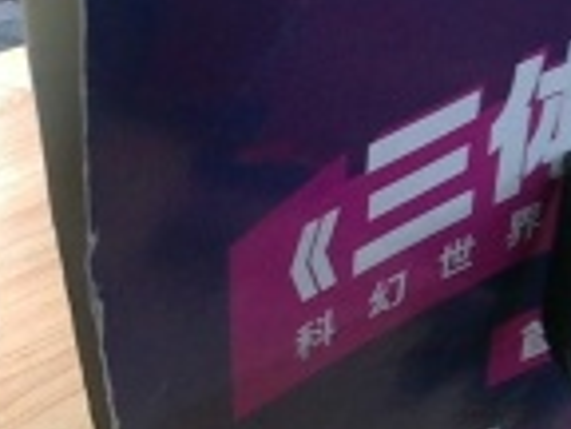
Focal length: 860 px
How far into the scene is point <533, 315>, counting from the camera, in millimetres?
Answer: The depth is 121 millimetres.
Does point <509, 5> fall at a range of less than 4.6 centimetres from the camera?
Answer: No.
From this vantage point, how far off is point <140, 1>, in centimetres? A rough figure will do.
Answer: The depth is 9 centimetres.
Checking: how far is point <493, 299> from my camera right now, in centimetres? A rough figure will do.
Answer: Roughly 12 centimetres.
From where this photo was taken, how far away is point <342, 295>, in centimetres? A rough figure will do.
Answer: It's about 12 centimetres away.
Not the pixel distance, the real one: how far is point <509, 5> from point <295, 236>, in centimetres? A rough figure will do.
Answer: I get 4 centimetres.
